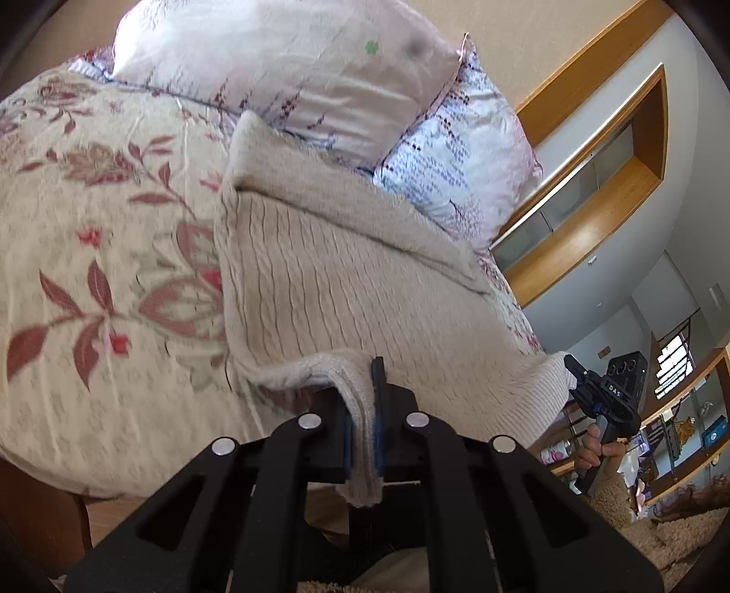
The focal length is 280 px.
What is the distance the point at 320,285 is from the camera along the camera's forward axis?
21.4cm

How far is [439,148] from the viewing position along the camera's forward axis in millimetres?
485

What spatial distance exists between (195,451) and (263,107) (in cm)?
40.9

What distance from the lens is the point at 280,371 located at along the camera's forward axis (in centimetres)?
12.2

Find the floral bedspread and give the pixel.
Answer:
[91, 256]

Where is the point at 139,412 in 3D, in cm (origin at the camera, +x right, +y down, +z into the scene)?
(-10.1, 5.2, 8.8)

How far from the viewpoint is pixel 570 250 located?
1473 mm

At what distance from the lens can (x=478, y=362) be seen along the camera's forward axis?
0.306 meters

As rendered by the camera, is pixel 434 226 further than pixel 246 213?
Yes

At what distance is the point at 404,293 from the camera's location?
29.1cm

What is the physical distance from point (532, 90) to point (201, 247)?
0.852m

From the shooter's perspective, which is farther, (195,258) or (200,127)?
(200,127)

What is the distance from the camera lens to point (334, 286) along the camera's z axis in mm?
224

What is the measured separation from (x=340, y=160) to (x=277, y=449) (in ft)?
1.574

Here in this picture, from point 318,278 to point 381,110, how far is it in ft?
1.163

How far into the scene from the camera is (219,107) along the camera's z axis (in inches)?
11.44

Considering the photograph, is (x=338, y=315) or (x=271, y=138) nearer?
(x=338, y=315)

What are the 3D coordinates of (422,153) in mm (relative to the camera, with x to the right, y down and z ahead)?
(114, -277, 482)
